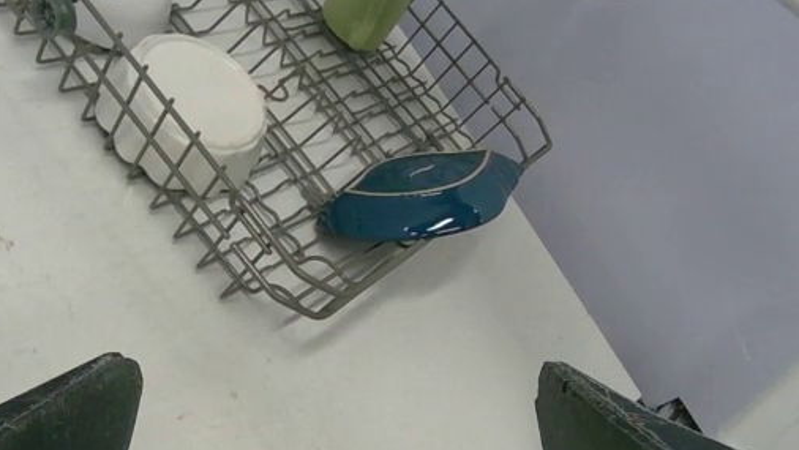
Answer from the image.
The approach-axis offset between the TCP and the rack at (300,297) is 24.6 centimetres.
The TCP must translate sideways to align with the rack at (300,297), by 4.1 centimetres to the left.
